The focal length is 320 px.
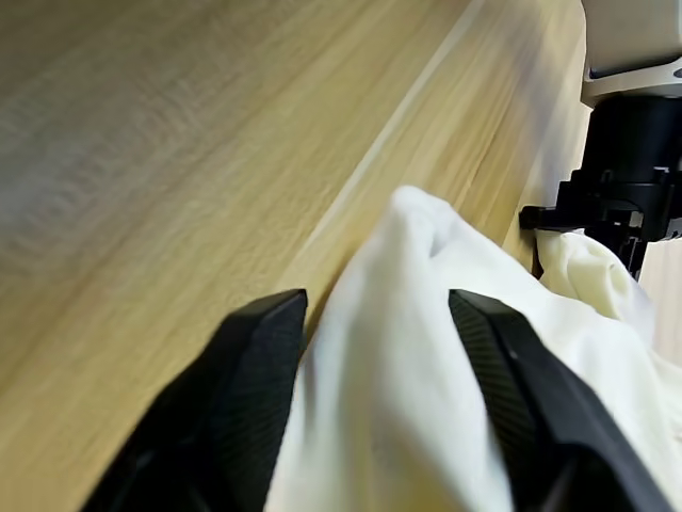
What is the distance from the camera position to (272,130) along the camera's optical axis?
0.115 m

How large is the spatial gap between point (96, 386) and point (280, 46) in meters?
0.124

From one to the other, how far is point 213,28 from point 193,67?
16mm

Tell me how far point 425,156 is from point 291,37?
0.083m

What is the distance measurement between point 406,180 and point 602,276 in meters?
0.135

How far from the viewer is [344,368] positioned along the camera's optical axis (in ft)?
0.318

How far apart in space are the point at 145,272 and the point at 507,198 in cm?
21.8

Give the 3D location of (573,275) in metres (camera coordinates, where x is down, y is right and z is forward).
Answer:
(0.000, 0.141, 0.203)

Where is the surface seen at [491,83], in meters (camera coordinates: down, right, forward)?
(-0.126, 0.095, 0.214)

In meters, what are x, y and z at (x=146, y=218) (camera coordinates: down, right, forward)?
(-0.016, -0.056, 0.090)

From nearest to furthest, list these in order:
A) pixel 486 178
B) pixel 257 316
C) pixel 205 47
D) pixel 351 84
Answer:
pixel 257 316, pixel 205 47, pixel 351 84, pixel 486 178

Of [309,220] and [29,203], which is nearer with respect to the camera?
[29,203]

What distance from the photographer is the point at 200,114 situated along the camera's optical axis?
3.92 inches

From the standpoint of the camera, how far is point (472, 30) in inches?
7.91

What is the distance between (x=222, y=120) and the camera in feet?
0.341

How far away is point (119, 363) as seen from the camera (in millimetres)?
85

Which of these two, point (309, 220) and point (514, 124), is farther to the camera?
point (514, 124)

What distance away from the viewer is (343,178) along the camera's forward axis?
13.3 cm

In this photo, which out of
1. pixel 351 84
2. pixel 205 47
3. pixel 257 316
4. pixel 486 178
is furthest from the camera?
pixel 486 178

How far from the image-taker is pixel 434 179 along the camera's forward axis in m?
0.173

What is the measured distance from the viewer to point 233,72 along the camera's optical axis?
0.107 meters

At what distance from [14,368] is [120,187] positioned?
5.0 cm

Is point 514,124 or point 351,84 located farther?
point 514,124
